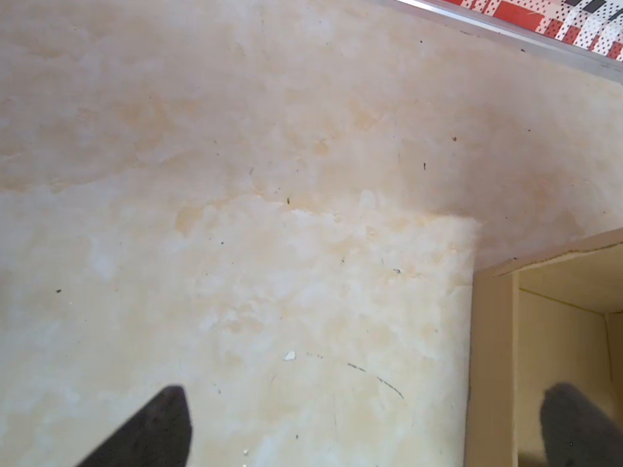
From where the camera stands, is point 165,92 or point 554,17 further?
point 554,17

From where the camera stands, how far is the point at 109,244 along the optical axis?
281 mm

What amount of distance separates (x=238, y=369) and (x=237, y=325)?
0.03 m

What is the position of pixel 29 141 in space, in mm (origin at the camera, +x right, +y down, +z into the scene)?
(-178, -58, 284)

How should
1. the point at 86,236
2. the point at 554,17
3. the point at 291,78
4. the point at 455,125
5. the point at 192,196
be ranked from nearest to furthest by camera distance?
the point at 86,236 → the point at 192,196 → the point at 291,78 → the point at 455,125 → the point at 554,17

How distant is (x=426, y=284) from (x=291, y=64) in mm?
209

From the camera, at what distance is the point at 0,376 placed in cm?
25.4

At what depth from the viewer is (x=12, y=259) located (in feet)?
0.88

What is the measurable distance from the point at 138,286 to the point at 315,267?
4.52 inches

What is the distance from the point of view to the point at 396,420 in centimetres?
29.7

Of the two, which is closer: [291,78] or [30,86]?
[30,86]

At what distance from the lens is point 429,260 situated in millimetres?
333

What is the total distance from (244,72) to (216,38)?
3.6 centimetres

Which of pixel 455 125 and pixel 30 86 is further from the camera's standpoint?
pixel 455 125

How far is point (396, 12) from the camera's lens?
1.279 ft

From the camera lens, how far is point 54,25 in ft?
1.00

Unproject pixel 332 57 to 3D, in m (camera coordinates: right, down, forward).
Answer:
(0.021, -0.152, 0.358)

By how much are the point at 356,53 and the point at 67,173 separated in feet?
0.81

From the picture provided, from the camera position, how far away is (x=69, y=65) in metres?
0.30

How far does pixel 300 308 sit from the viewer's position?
299mm

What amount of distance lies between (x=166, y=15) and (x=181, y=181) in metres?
0.14

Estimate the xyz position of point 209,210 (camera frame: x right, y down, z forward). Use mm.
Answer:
(-69, -17, 300)

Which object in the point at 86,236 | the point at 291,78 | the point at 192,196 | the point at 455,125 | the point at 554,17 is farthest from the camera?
the point at 554,17
